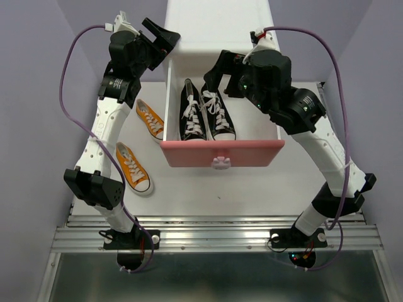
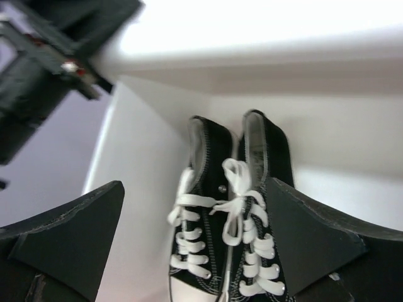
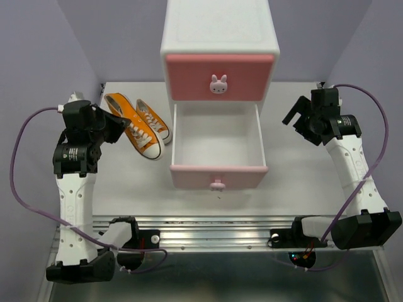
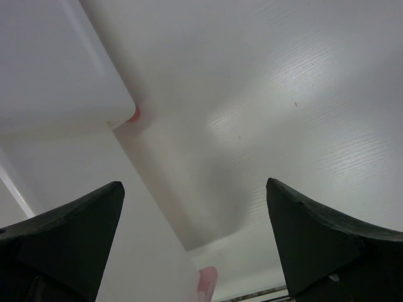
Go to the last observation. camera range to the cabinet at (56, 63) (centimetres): 23.8
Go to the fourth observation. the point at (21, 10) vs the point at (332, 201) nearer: point at (21, 10)
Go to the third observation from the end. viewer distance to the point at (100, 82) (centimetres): 25.0
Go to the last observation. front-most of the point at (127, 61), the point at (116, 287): point at (116, 287)
